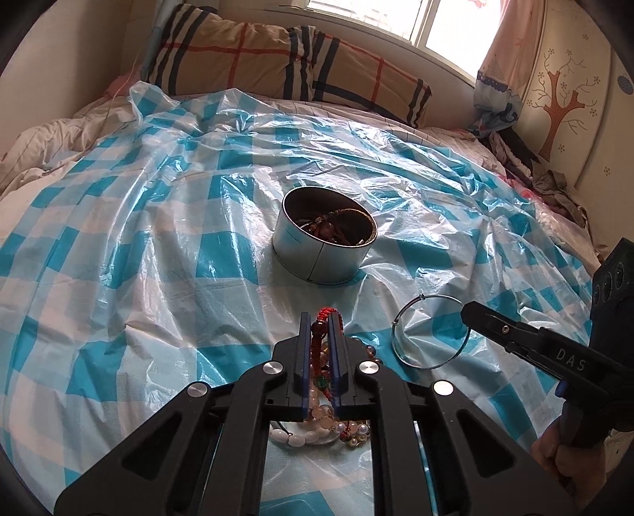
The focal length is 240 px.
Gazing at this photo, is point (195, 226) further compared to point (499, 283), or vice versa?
point (499, 283)

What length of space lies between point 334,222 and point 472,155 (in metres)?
0.977

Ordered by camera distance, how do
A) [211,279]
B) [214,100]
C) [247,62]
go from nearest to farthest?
[211,279] → [214,100] → [247,62]

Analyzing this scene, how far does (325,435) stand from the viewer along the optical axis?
11.9 cm

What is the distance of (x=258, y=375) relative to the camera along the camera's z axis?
75 millimetres

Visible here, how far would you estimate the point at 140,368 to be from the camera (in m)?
0.109

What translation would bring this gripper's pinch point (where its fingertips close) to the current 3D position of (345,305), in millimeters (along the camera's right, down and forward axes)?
(27, 7, 83)

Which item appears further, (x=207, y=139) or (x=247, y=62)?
(x=247, y=62)

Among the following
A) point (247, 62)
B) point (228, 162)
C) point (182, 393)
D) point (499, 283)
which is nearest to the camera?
point (182, 393)

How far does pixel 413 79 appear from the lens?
832 millimetres

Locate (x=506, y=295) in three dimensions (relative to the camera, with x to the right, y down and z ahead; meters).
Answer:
(0.257, 0.049, 0.250)

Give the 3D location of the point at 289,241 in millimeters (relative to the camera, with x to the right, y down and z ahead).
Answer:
(-22, -15, 217)

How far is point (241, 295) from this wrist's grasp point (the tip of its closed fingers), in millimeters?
78

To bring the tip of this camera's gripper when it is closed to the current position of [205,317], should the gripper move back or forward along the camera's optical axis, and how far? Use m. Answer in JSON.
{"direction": "forward", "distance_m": 0.033}

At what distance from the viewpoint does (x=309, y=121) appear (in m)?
0.642

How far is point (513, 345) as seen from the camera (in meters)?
0.113

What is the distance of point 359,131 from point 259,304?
2.174ft

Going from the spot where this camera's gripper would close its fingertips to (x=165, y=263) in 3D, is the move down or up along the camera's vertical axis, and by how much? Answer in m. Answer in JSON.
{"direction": "up", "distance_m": 0.031}

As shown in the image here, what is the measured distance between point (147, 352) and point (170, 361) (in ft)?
0.056

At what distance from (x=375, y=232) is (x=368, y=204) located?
4.33 inches

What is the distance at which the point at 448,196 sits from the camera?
43.2 cm

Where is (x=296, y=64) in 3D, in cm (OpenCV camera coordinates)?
(-6.8, -70.8, 68.6)

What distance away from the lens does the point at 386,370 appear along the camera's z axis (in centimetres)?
7.7

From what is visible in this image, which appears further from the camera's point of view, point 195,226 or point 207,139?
point 207,139

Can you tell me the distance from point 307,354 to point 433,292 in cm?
19.7

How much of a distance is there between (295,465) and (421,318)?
175mm

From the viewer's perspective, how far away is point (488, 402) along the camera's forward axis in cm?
14.2
